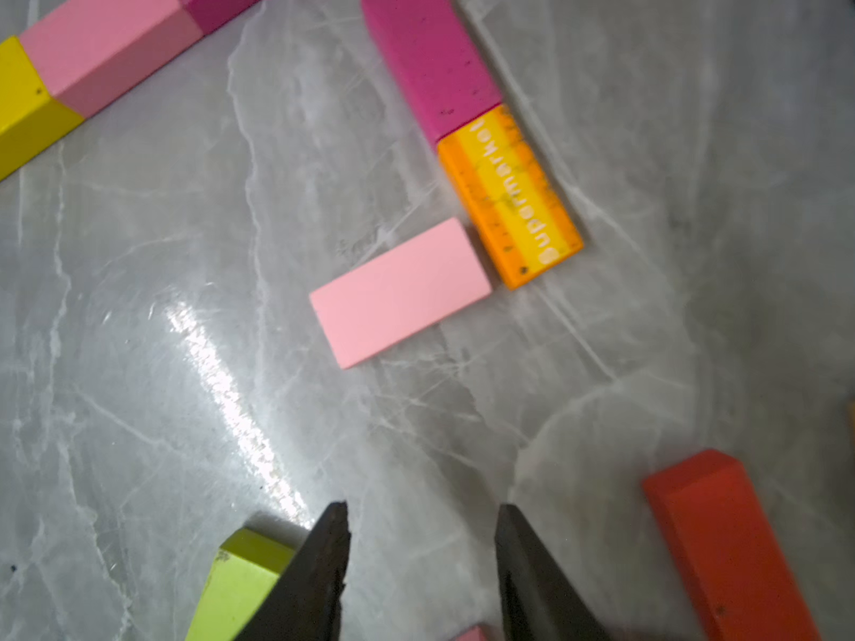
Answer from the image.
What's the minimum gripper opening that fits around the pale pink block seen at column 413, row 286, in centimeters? 2.9 centimeters
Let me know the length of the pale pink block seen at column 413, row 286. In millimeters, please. 60 millimeters
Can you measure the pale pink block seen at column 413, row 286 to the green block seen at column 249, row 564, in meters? 0.107 meters
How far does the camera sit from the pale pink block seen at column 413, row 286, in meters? 0.129 meters
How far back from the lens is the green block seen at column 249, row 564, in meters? 0.125 meters
